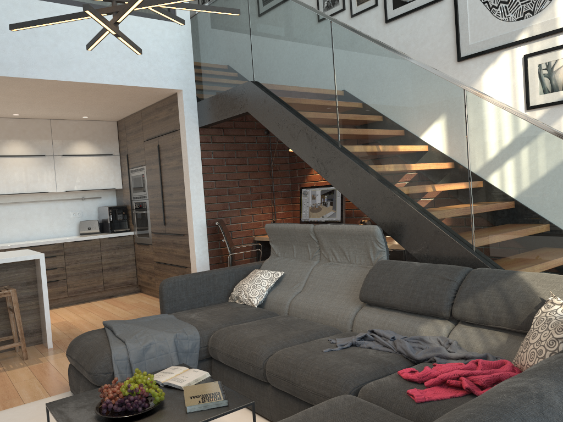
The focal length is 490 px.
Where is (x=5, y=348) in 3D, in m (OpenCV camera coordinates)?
(-2.25, 1.12, 3.98)

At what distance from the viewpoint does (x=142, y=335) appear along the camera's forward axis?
2929mm

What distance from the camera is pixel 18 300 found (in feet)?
14.4

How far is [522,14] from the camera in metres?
3.61

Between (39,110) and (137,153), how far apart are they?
4.00 feet

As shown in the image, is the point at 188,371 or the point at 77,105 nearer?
the point at 188,371

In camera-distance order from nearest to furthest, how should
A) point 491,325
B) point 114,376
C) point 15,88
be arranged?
1. point 491,325
2. point 114,376
3. point 15,88

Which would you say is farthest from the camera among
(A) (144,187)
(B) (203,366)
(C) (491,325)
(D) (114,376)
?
(A) (144,187)

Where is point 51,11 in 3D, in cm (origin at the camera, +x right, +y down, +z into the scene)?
(-207, -180, 440)

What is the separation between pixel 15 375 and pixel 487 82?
4324mm

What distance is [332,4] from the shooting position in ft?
17.0

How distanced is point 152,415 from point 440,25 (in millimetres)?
3764

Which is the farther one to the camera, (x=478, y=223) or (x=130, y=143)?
(x=130, y=143)

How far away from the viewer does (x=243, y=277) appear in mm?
4048

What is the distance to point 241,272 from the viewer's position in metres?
4.04

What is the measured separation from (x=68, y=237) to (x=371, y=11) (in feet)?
15.2

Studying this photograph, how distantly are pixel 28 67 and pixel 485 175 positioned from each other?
385 cm

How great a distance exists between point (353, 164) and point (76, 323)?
3.54 m

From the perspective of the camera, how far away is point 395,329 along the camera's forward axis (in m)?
2.72

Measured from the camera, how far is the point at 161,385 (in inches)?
93.5

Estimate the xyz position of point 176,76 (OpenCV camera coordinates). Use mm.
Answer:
(-1106, -1417, 5120)

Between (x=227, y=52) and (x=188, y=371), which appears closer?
(x=188, y=371)

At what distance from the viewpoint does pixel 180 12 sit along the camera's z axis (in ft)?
16.9
